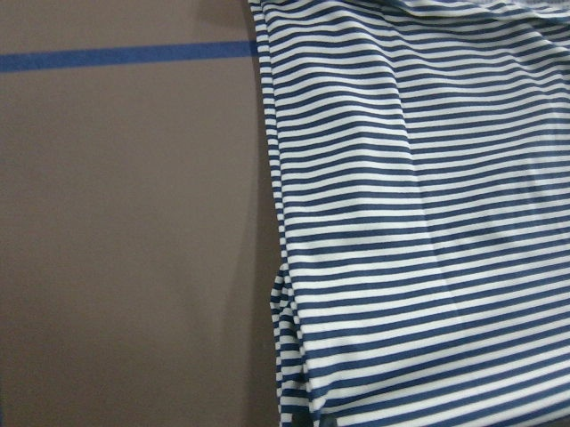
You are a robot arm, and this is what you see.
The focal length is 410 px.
* **distance from camera to the surface at (529, 410) (mm):** 208
* **estimated depth of the surface at (145, 75) (mm):** 239
* **the surface at (282, 411)-to-surface at (165, 116) depth gap (mm):** 45
* **deeper of the surface at (472, 59) and the surface at (240, 123):** surface at (472, 59)
* **distance from camera to the surface at (549, 24) (mm):** 293
* **direct distance the surface at (282, 411)–the surface at (472, 59) (mm):** 252
